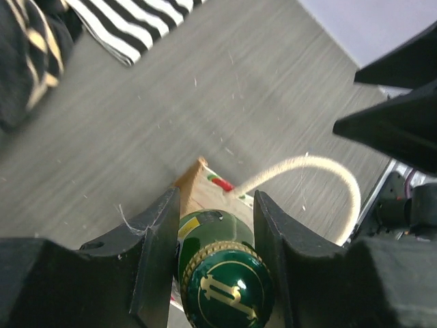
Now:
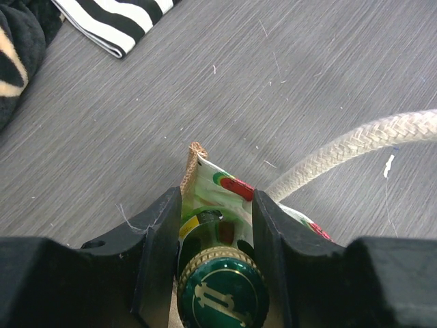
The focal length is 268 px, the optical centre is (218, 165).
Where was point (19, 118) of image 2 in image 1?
[48, 101]
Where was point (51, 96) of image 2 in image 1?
[74, 87]
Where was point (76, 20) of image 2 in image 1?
[97, 33]
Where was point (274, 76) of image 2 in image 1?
[236, 92]
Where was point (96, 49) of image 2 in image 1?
[110, 56]
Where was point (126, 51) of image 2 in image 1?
[134, 61]
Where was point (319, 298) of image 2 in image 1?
on the gripper
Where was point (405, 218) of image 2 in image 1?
[311, 193]
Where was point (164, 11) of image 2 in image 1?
[162, 35]
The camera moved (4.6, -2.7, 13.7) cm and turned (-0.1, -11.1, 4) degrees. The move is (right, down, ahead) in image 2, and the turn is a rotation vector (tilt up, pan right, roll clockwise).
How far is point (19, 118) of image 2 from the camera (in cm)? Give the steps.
Match in image 1: (48, 101)
Lens distortion: small
Without the rotation = (48, 101) rotated by (0.1, 11.1, -4) degrees = (110, 116)
Shift in x = 110 - 19 = 91 px
Pixels from centre = 110 - 218 = -108 px
Depth = (focal length * move right - pixels from centre * move ahead) / shift = (268 * 4.6 - (-108) * 13.7) / 91 = (1232.8 - (-1479.6)) / 91 = 2712.4 / 91 = 29.8 cm
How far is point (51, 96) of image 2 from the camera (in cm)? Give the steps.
Match in image 1: (74, 87)
Lens distortion: small
Without the rotation = (74, 87) rotated by (0.1, 11.1, -4) degrees = (131, 100)
Shift in x = 131 - 51 = 80 px
Pixels from centre = 131 - 218 = -87 px
Depth = (focal length * move right - pixels from centre * move ahead) / shift = (268 * 4.6 - (-87) * 13.7) / 80 = (1232.8 - (-1191.9)) / 80 = 2424.7 / 80 = 30.3 cm
